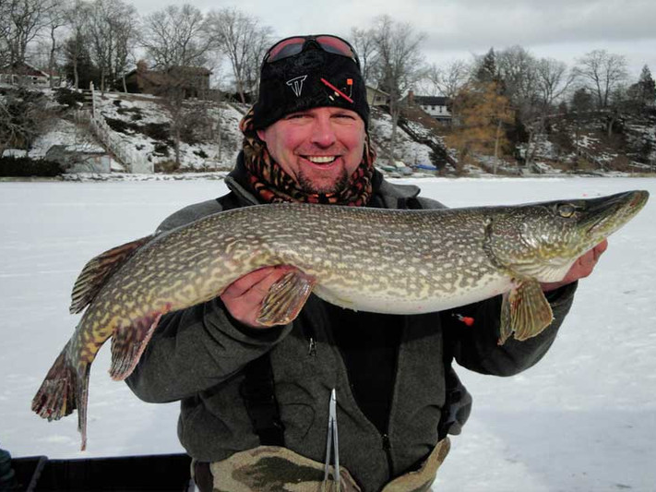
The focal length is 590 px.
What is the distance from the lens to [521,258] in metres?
2.00

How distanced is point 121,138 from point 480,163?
23.2 m

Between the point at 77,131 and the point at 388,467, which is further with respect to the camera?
the point at 77,131

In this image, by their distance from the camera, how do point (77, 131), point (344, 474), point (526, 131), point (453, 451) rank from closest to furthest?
point (344, 474) < point (453, 451) < point (77, 131) < point (526, 131)

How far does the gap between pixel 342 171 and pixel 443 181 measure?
23452mm

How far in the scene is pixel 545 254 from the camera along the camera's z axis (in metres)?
2.00

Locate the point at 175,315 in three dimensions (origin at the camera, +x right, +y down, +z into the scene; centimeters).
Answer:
(-51, 23, 199)

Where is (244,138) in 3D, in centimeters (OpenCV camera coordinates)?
(-35, -45, 249)

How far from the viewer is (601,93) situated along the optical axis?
61.7 metres

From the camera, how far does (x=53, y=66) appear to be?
141 feet

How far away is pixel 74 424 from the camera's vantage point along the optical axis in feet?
10.9

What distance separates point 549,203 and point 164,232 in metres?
1.34

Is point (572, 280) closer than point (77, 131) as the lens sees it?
Yes

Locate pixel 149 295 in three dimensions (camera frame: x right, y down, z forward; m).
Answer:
(-0.55, 0.15, 1.81)

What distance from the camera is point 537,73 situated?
185 feet

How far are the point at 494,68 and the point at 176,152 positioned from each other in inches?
1461

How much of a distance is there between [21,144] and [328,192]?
98.9ft

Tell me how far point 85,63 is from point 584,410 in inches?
1880

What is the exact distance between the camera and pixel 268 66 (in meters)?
2.49

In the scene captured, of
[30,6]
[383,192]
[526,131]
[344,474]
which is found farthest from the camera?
[526,131]

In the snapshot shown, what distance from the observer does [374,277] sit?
6.25ft

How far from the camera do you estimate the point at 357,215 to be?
6.47ft

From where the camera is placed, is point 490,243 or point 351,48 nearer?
point 490,243
